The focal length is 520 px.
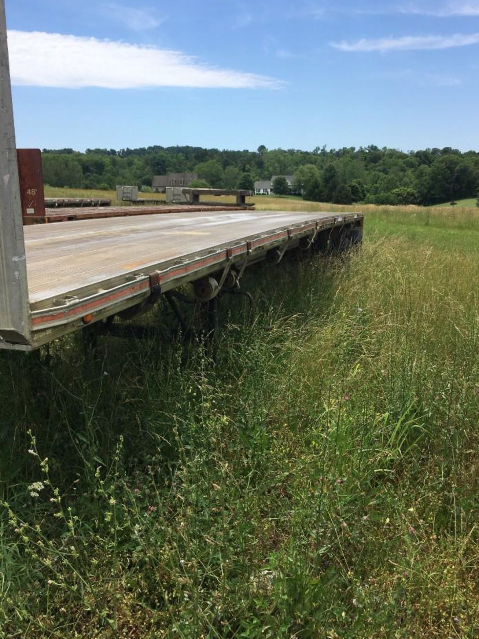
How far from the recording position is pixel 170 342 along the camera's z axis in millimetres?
4249

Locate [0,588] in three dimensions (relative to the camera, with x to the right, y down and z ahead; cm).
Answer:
(-100, 113, 215)

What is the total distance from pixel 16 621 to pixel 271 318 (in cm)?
357

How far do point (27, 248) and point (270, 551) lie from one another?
2.72m

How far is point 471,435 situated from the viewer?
3.38 metres

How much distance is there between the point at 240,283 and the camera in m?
6.99

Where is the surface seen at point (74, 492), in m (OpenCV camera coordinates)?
(-0.90, 0.94, 2.82)

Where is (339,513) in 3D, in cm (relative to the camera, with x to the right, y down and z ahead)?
(50, 97, 260)

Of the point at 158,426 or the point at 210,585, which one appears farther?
the point at 158,426

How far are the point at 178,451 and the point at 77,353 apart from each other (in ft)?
5.66

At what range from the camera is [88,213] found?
26.2ft

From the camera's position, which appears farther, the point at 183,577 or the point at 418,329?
the point at 418,329

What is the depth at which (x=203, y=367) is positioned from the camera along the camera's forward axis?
3.96 m

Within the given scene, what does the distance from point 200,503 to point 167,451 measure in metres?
0.60

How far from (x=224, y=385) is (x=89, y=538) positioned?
1.42 m

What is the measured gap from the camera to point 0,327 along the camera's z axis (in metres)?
1.99

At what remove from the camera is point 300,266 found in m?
7.91

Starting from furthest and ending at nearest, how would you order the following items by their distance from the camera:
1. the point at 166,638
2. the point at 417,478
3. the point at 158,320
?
the point at 158,320 → the point at 417,478 → the point at 166,638

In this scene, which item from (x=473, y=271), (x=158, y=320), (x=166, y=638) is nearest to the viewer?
(x=166, y=638)

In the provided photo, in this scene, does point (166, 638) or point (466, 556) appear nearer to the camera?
point (166, 638)

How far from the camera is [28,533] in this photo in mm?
2547

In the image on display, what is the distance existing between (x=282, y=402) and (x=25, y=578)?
201 centimetres

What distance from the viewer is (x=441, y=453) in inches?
130
